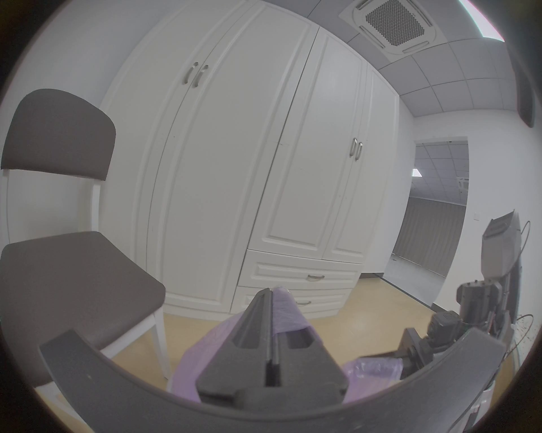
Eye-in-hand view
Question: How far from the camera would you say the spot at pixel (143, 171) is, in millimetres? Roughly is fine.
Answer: 409

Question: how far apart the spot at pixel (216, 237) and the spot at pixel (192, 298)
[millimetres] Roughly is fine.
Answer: 326

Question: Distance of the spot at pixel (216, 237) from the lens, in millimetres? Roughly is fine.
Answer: 543

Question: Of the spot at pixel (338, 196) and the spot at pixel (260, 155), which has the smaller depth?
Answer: spot at pixel (260, 155)

